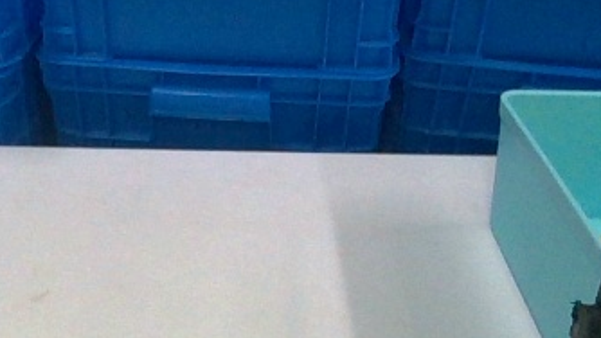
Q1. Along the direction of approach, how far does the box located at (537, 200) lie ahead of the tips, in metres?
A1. 0.259

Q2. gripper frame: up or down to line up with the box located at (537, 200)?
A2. down

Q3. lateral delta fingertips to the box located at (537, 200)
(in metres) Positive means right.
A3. +0.169

